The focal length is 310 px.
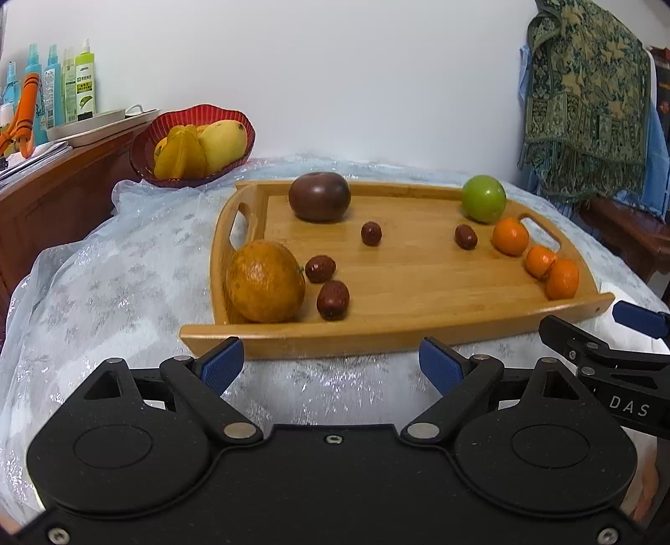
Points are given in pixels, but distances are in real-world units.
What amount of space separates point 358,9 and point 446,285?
25.56 inches

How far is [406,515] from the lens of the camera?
0.122 ft

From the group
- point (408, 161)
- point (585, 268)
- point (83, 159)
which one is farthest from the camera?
point (408, 161)

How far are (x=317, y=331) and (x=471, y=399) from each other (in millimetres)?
116

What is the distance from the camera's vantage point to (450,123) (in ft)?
2.269

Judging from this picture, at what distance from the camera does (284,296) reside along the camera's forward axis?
17.4cm

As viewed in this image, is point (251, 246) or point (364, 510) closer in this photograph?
point (364, 510)

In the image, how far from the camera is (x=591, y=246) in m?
0.383

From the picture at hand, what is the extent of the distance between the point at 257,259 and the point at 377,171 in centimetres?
38.2

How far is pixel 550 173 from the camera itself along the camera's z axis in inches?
23.31

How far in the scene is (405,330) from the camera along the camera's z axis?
0.603 ft

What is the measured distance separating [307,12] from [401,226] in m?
0.562

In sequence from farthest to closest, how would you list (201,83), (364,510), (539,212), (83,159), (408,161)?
(408,161)
(201,83)
(539,212)
(83,159)
(364,510)

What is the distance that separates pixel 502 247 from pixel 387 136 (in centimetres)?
50.1

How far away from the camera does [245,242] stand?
274 mm

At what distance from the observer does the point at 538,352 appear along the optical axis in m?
0.202

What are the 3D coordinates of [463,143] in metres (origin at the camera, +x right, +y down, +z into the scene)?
(0.339, -0.313, 0.720)

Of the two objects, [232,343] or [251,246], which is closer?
[232,343]

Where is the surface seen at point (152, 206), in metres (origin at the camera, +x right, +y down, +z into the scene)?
(-0.241, -0.076, 0.363)

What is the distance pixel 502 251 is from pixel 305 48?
590mm

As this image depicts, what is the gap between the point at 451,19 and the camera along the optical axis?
0.539 meters

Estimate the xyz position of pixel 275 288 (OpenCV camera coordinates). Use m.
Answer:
(-0.032, 0.014, 0.171)
